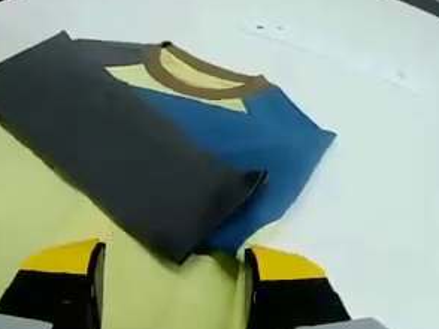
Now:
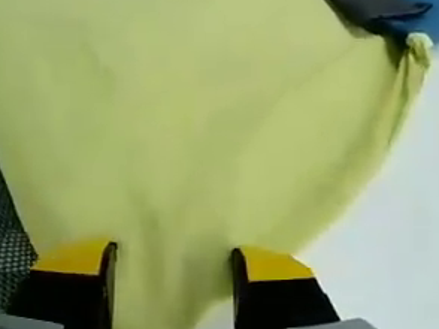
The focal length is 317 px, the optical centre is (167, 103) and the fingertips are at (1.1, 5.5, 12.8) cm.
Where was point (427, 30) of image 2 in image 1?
[267, 209]
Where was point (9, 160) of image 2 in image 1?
out of view
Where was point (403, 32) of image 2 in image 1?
[232, 247]
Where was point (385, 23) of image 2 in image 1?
[209, 244]
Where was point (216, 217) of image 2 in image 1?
out of view
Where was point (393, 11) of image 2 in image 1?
[217, 216]
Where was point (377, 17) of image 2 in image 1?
[196, 244]
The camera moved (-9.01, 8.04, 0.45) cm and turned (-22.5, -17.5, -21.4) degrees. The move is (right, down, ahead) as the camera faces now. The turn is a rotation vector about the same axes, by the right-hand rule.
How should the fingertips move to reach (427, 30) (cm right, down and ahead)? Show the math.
Match in image 1: (267, 209)
Lens distortion: too large to triangulate
Depth by eye ≈ 16.4 cm
Right of the camera ≈ 18.5 cm
Down from the camera ≈ -5.2 cm
Offset = (right, down, depth) − fingertips = (18.5, -5.2, 16.4) − (1.1, 5.5, 12.8) = (17.4, -10.7, 3.6) cm
Is that point where the fingertips would close? no
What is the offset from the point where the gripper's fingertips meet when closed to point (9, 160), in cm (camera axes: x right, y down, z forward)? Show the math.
Match in image 1: out of view, so can't triangulate
Depth by eye ≈ 13.4 cm
Right of the camera ≈ -7.5 cm
Down from the camera ≈ 2.7 cm
Offset = (right, down, depth) − fingertips = (-7.5, 2.7, 13.4) − (1.1, 5.5, 12.8) = (-8.6, -2.8, 0.6) cm
Is that point where the fingertips would close? no
